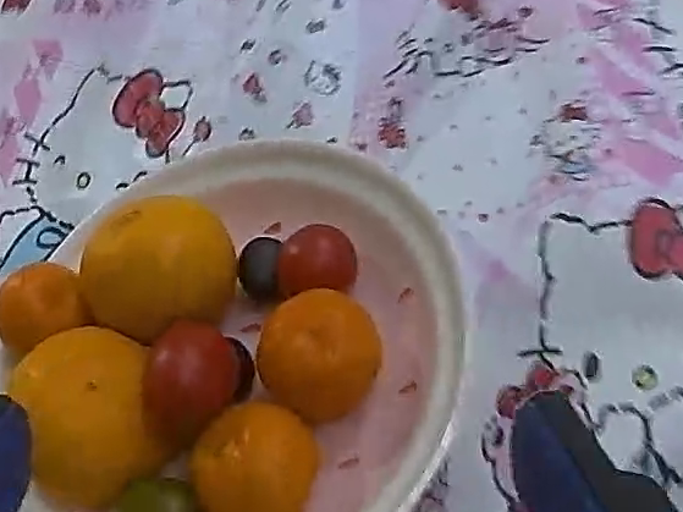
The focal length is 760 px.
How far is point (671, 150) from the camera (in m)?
0.254
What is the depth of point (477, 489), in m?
0.218
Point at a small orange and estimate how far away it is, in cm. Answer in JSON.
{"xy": [255, 460], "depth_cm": 23.0}
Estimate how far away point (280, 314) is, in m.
0.256
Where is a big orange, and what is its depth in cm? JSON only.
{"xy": [80, 387], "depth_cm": 24.7}
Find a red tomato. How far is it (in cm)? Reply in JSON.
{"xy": [317, 256], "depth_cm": 27.7}
